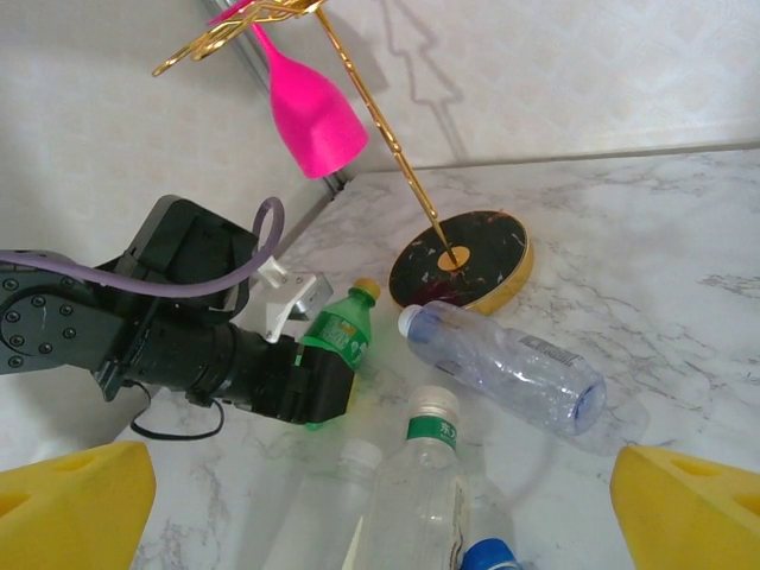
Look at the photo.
Q1. Sideways bump of the blue cap @ (492, 552) with the gripper: trailing edge is left or right, camera view?
A1. left

Q2. If the green bottle @ (341, 329) were in the middle of the frame, which direction, right or left, would the camera turn to put the blue cap @ (492, 552) there instead?
A2. right

Q3. Consider two claims. First: the green bottle @ (341, 329) is farther from the lens than the blue cap @ (492, 552). Second: the blue cap @ (492, 552) is farther from the lens than the green bottle @ (341, 329). Which one is wrong, the first claim or the second claim?
A3. the second claim

